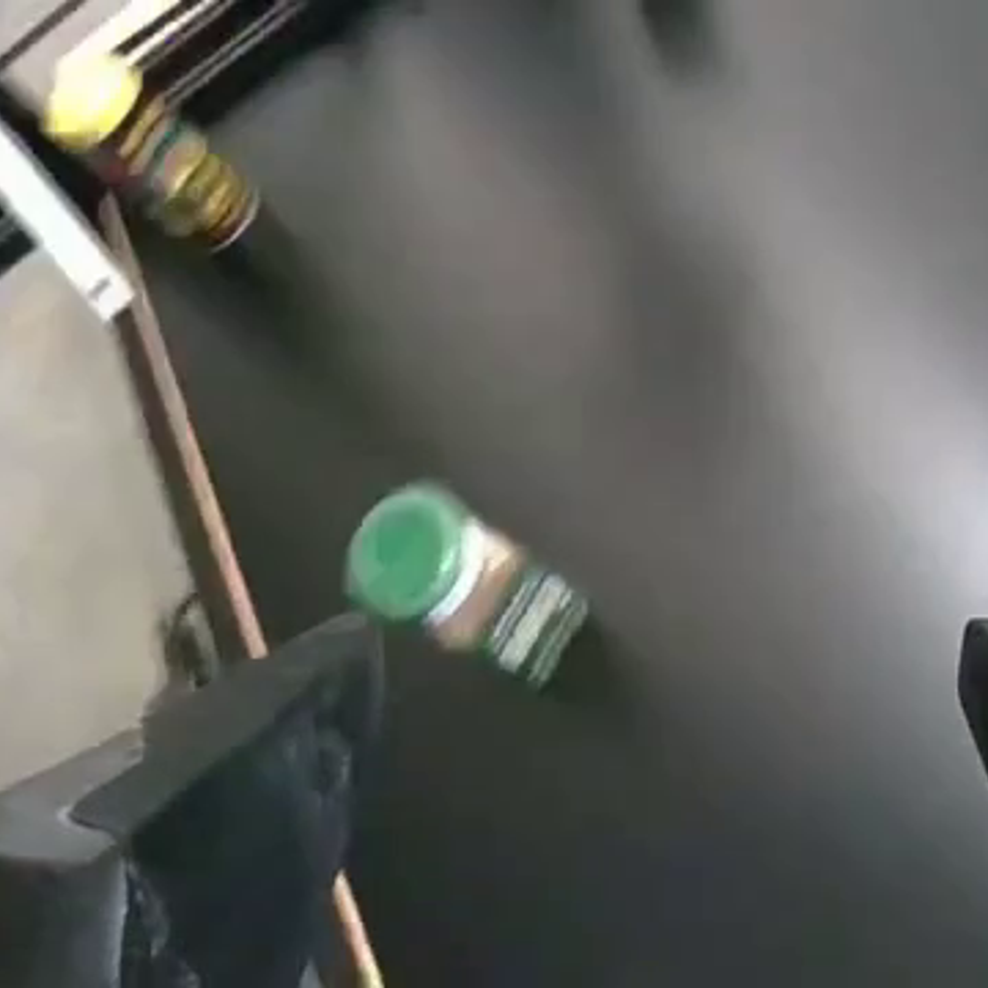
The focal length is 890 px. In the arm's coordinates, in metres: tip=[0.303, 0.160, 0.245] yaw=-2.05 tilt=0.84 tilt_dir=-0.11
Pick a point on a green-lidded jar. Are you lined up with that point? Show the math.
Green-lidded jar: at (437, 574)
Where the gripper would land if it went straight down: (887, 802)
Gap right in the image: about -0.120 m
Gap up in the image: about 0.065 m
Image right, in the arm's axes = (cos(yaw), sin(yaw)) = (cos(-2.05), sin(-2.05)) = (-0.461, -0.887)
Image up, in the arm's axes = (-sin(yaw), cos(yaw)) = (0.887, -0.461)
Move = gap right * image right + gap up * image up = -0.120 * (-0.461, -0.887) + 0.065 * (0.887, -0.461) = (0.113, 0.076) m
Target = tip + move = (0.303, 0.160) + (0.113, 0.076) = (0.416, 0.236) m
Length of the move = sqrt(0.113^2 + 0.076^2) = 0.136 m
Lined up (within 0.02 m)? 0.136 >= 0.02, so no
